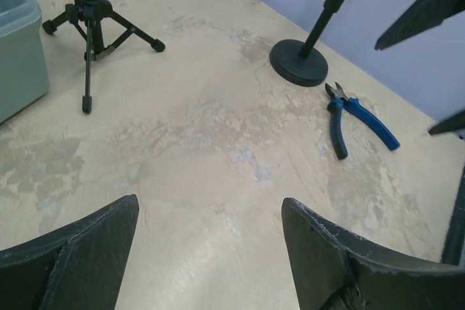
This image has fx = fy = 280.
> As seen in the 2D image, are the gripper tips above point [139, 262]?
yes
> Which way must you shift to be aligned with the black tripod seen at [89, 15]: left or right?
left
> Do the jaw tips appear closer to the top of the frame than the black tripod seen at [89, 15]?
no
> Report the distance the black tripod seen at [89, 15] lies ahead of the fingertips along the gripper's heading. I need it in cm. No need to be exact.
25 cm
